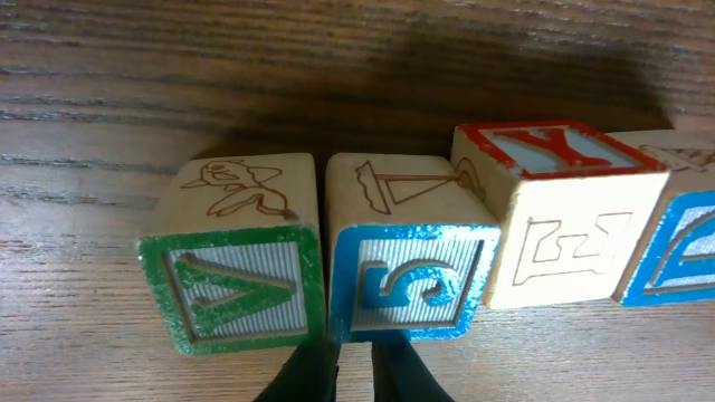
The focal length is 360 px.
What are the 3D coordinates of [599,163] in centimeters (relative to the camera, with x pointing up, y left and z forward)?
(0.7, -4.4, 6.4)

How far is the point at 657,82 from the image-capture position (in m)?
0.087

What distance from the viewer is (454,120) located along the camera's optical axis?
8.6 centimetres

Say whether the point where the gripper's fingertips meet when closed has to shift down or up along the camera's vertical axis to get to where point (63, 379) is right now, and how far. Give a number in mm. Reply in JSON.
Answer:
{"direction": "down", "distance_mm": 22}

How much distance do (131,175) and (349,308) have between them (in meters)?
0.059

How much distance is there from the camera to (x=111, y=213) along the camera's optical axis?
87 mm

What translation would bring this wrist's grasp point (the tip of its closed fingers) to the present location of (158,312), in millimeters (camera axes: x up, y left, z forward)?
(2, 57, 10)

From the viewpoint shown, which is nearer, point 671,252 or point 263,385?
point 671,252

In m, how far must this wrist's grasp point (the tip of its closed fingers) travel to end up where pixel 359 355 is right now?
0.035

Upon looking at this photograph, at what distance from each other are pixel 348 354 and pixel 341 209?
7.9 cm

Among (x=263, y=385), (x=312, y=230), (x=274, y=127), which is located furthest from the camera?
(x=263, y=385)

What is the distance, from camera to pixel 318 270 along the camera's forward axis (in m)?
0.063

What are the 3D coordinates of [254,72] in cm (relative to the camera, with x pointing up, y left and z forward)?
(2.7, 2.1, 7.5)

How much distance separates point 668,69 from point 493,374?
0.375ft

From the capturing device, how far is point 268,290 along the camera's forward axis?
0.211 feet

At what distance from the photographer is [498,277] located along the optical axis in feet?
0.224

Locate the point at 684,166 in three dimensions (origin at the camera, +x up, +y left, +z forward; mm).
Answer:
(7, -65, 71)

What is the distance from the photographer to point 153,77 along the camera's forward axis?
0.241ft

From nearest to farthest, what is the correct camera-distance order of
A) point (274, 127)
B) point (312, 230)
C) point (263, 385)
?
1. point (312, 230)
2. point (274, 127)
3. point (263, 385)

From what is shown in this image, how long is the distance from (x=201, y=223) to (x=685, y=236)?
88 mm

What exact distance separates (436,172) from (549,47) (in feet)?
0.124

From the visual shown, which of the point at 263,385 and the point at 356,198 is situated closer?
the point at 356,198

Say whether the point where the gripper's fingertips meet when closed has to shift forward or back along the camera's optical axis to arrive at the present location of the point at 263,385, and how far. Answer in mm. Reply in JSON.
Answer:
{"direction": "forward", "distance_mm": 32}

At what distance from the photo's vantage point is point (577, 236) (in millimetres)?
66

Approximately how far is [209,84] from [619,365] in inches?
7.14

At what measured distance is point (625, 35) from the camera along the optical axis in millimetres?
80

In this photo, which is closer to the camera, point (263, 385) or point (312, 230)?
point (312, 230)
